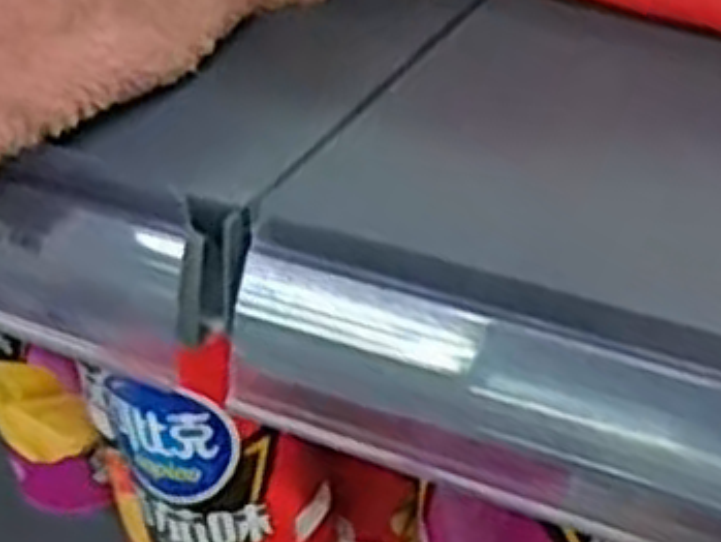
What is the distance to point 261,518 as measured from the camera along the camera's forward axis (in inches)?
18.22

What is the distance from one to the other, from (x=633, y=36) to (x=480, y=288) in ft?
0.33

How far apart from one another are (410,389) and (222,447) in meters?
0.12

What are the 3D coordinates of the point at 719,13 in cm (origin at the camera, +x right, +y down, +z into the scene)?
(9.3, -6.7, 36.0)

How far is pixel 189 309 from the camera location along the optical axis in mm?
345

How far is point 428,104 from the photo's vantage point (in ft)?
1.21

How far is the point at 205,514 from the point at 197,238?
0.494 feet

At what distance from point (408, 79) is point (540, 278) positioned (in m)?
0.07

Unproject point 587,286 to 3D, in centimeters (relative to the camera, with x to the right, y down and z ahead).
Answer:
(5.5, 0.4, 33.6)

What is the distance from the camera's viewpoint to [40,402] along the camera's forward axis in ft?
2.02

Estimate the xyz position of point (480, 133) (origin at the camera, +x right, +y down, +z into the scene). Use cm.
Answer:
(3.1, -3.6, 36.3)

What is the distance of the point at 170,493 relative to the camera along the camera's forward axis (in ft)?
1.50

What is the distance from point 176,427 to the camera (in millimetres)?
436

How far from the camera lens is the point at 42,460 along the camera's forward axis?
2.088ft

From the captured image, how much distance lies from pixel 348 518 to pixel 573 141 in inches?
8.81

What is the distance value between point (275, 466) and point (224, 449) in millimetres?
20

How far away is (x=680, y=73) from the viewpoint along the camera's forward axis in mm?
377

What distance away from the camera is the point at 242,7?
0.40 meters
